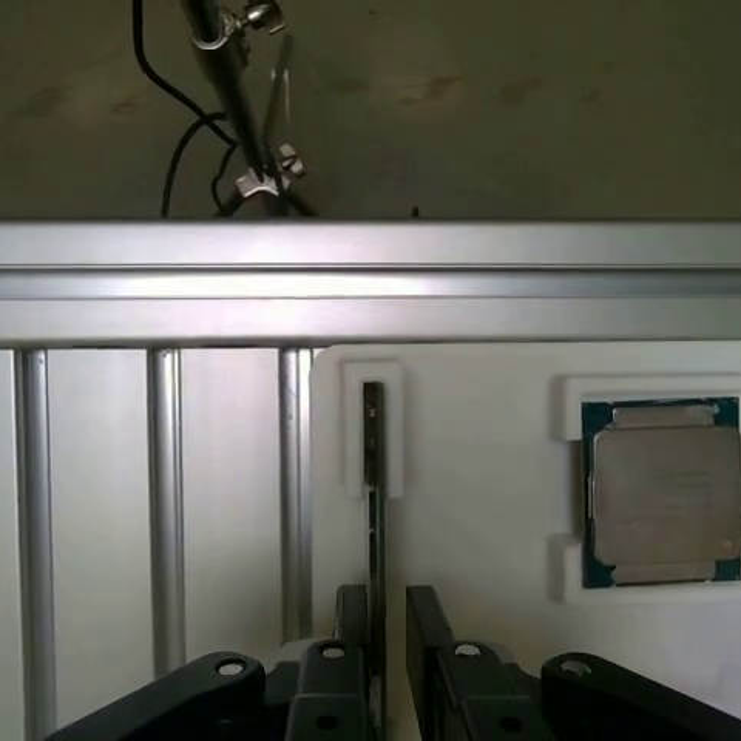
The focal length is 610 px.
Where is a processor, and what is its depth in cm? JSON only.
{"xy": [663, 490], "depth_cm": 16.6}
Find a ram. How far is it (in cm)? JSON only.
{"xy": [374, 519], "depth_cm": 15.7}
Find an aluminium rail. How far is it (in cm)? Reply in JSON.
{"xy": [346, 280], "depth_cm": 18.5}
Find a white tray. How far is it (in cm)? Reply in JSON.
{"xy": [497, 602], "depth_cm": 17.9}
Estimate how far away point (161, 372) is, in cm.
18.7
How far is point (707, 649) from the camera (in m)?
0.180
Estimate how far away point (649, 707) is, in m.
0.087
